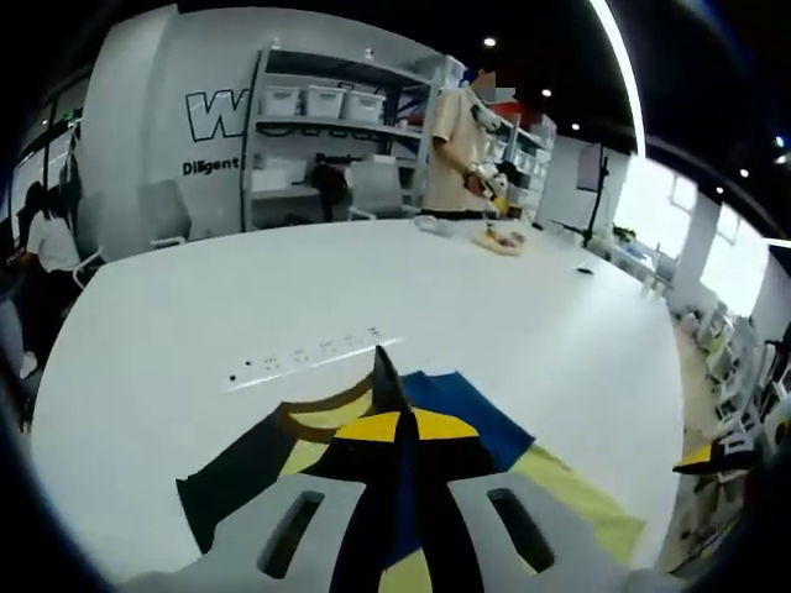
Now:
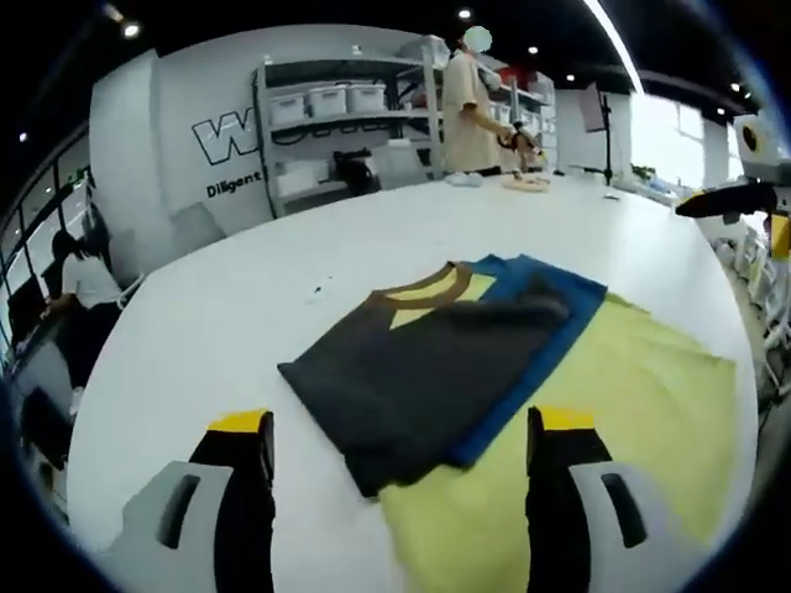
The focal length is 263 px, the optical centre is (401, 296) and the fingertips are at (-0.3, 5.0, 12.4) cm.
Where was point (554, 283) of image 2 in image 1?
[475, 428]
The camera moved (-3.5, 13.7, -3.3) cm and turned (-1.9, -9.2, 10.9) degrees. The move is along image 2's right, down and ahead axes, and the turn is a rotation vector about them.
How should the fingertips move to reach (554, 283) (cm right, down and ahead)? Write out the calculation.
Same point in image 1: (475, 428)
Lens distortion: too large to triangulate
Estimated depth ≈ 28.7 cm
Right of the camera ≈ 19.0 cm
Down from the camera ≈ -1.6 cm
Offset = (right, down, depth) − fingertips = (19.0, -1.6, 28.7) − (-0.3, 5.0, 12.4) = (19.3, -6.6, 16.3) cm
Between the fingers? no
